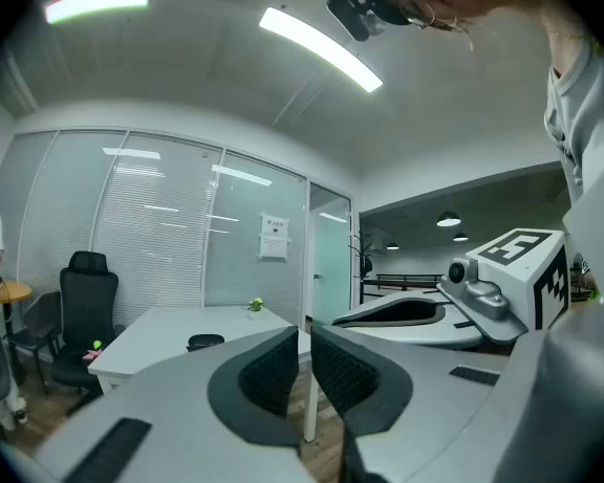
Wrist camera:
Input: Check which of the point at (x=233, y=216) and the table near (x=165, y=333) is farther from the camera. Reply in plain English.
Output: Comparing how far the point at (x=233, y=216) and the table near (x=165, y=333) are from the camera, the farther is the point at (x=233, y=216).
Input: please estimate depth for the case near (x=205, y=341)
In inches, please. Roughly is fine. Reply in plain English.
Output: The range from the camera to the case near (x=205, y=341) is 22 in.
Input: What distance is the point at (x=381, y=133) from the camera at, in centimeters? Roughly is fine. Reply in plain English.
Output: Seen from the camera, the point at (x=381, y=133) lies at a depth of 242 cm.
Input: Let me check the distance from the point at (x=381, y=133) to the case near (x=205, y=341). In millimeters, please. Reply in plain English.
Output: In the real scene, the point at (x=381, y=133) and the case near (x=205, y=341) are separated by 3570 mm, point to point.
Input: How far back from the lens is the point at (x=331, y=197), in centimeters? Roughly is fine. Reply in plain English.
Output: The depth of the point at (x=331, y=197) is 234 cm.
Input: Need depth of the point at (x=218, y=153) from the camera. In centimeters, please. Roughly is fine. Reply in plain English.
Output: In camera coordinates, the point at (x=218, y=153) has a depth of 143 cm.
